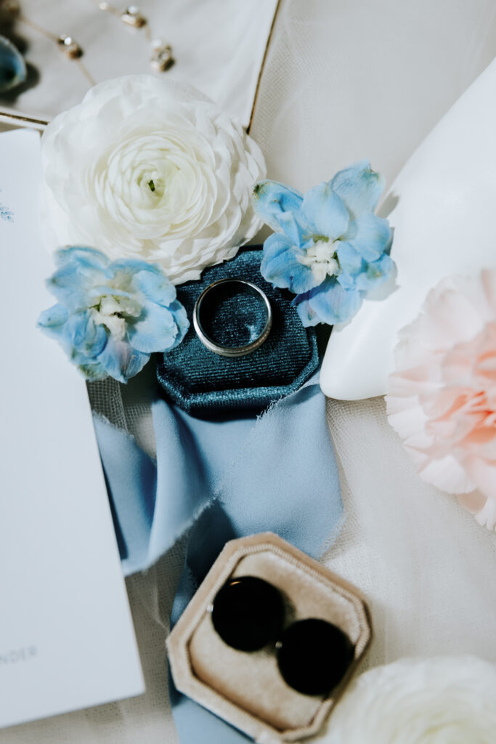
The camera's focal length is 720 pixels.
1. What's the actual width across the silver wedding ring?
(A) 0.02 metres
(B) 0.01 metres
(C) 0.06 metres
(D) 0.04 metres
A
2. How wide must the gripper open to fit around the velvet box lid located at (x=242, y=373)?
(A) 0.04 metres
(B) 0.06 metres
A
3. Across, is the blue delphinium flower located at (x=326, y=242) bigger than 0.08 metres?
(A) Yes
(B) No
B
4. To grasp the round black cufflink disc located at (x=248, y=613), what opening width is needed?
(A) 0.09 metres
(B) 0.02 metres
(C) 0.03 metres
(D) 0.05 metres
B
